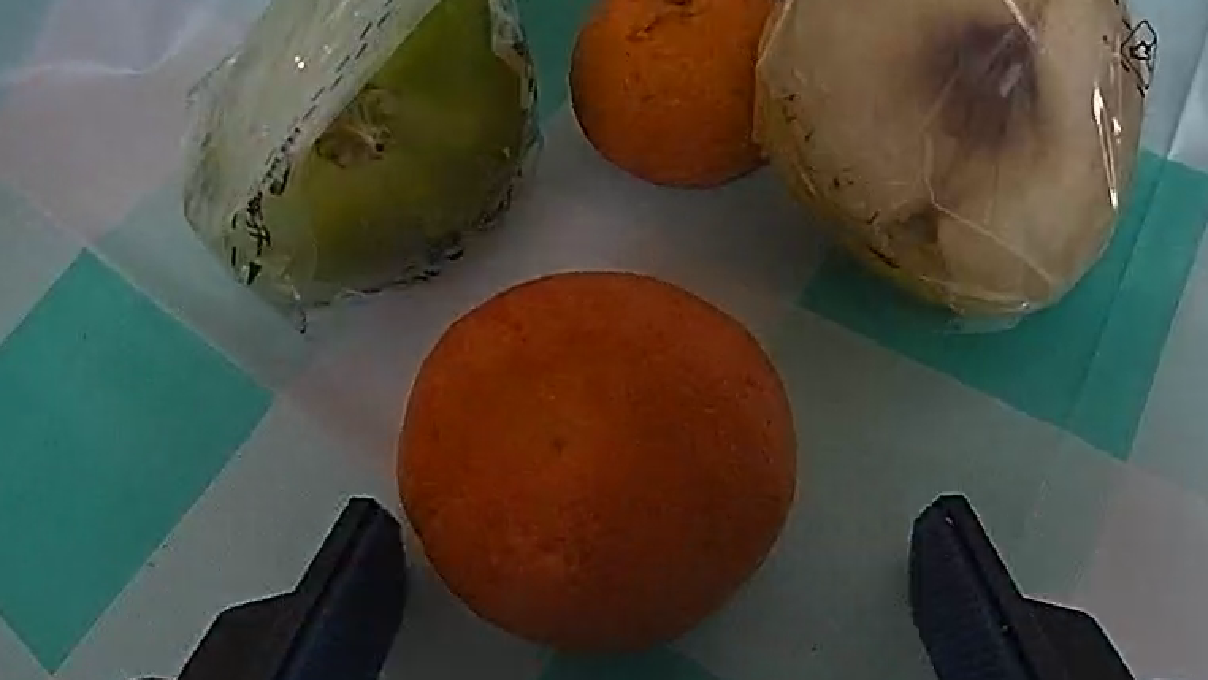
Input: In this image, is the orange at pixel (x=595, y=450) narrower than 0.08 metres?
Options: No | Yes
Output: Yes
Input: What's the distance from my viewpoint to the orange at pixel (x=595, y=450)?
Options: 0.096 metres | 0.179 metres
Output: 0.096 metres
